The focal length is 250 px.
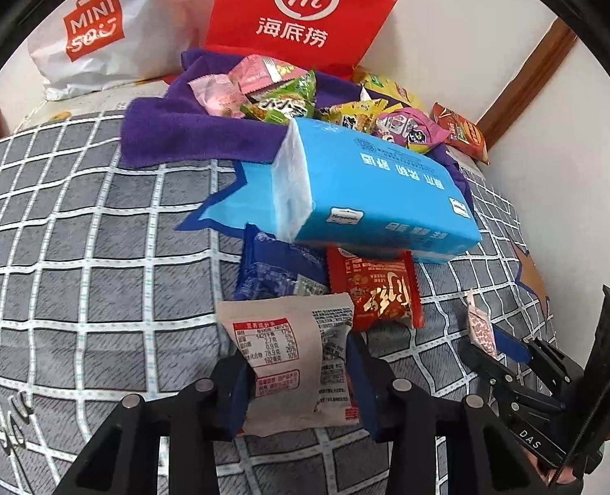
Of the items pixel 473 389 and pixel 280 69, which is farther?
pixel 280 69

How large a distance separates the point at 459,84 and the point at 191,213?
655 mm

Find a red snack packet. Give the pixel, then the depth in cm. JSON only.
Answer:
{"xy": [378, 294], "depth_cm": 14.4}

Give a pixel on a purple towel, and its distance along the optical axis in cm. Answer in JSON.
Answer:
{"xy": [175, 132], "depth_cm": 15.3}

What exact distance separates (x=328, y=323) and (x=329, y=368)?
2.3cm

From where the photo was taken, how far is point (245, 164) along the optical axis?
7.66 inches

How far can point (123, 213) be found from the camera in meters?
0.14

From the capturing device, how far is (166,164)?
0.17m

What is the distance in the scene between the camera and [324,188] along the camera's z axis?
0.414 ft

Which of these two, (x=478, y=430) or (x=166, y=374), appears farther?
(x=166, y=374)

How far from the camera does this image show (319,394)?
4.16 inches

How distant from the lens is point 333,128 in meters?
0.16

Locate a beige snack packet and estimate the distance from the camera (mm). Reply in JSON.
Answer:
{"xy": [294, 350], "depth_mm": 98}

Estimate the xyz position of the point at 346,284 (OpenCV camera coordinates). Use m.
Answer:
(0.024, 0.022, 0.145)

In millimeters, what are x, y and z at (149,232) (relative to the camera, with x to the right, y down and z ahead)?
(-98, -12, 138)

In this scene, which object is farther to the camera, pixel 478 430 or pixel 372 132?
pixel 372 132

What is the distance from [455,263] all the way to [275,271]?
0.639 ft

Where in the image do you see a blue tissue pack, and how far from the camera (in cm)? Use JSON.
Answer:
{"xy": [372, 194], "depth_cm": 13.7}

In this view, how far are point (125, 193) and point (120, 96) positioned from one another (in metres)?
0.19

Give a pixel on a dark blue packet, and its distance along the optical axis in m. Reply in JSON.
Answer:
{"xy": [274, 268], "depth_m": 0.133}

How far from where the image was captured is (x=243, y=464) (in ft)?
0.27

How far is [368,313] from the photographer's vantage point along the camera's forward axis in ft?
0.46
